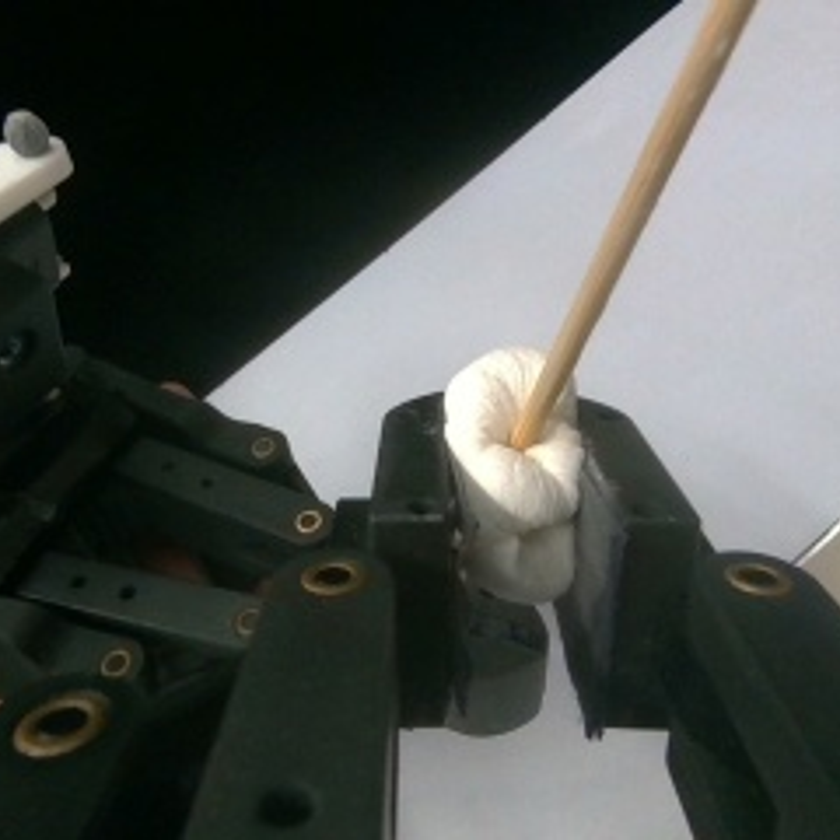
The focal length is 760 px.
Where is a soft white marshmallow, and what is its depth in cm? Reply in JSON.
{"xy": [516, 481], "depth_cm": 8.7}
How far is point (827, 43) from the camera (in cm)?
35.2
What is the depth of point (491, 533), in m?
0.089
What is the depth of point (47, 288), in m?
0.131
